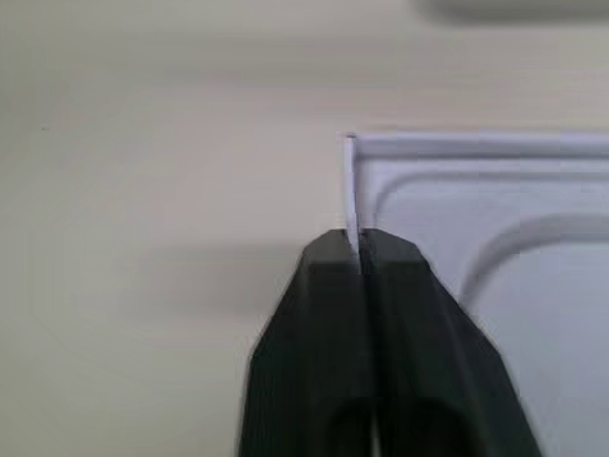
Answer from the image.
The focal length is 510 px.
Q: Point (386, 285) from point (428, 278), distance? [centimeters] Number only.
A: 0.7
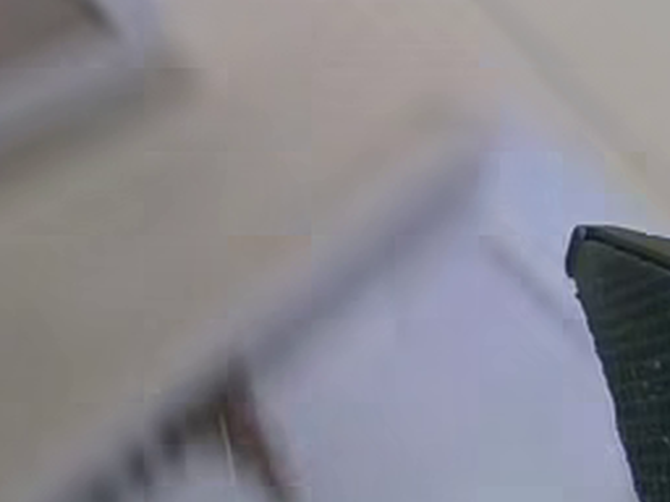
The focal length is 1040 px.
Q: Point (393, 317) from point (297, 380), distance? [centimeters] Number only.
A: 3.2
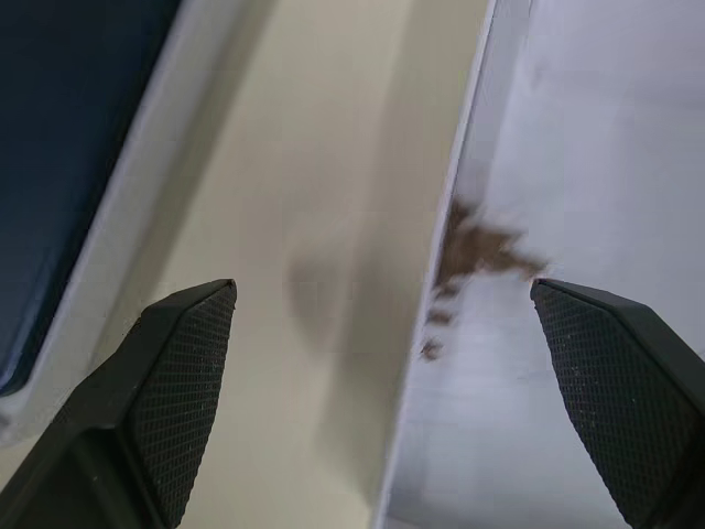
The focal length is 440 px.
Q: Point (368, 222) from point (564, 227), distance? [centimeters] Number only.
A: 5.9
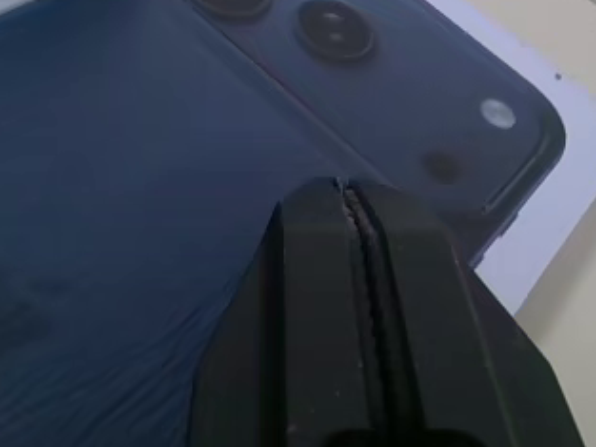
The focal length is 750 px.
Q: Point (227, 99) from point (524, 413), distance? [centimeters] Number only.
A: 7.4
